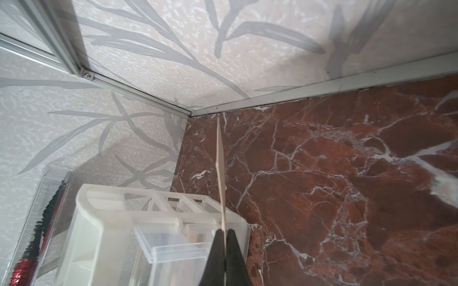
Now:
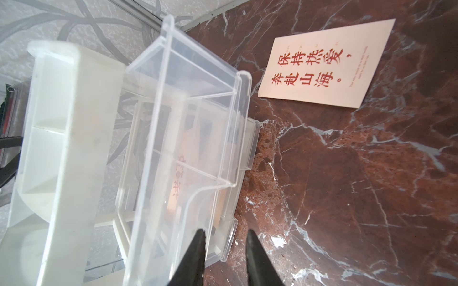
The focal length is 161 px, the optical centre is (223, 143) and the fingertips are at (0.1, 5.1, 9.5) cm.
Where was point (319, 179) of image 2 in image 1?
out of view
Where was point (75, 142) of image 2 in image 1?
out of view
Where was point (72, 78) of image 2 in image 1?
[97, 244]
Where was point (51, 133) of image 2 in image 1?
[81, 267]
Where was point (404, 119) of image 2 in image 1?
[360, 266]
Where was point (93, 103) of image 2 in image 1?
[108, 259]
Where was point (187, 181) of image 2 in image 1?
out of view
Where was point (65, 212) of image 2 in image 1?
out of view
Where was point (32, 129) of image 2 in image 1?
[69, 265]
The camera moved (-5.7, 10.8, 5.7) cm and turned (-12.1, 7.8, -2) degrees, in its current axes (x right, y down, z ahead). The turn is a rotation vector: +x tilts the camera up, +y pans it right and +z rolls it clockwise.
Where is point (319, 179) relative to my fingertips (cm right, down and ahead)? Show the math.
In image 1: out of view, so can't triangulate
Depth by eye ≈ 19.9 cm
Right of the camera ≈ 11.8 cm
Down from the camera ≈ 4.1 cm
From the fingertips = (right, down, depth) - fingertips = (11.8, 4.1, 19.9) - (0.1, 5.1, 9.5) = (11.7, -1.0, 10.4) cm
Between the fingers? no
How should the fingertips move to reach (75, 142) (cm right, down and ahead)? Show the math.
In image 1: out of view, so can't triangulate
Depth by eye ≈ 12.1 cm
Right of the camera = (x - centre x) * depth / focal length = (75 - 223) * 12.1 / 161 = -11.1 cm
Down from the camera = (y - centre y) * depth / focal length = (142 - 143) * 12.1 / 161 = -0.1 cm
From the fingertips = (right, down, depth) - fingertips = (-11.1, -0.1, 12.1) - (0.1, 5.1, 9.5) = (-11.2, -5.2, 2.6) cm
Between the fingers? no
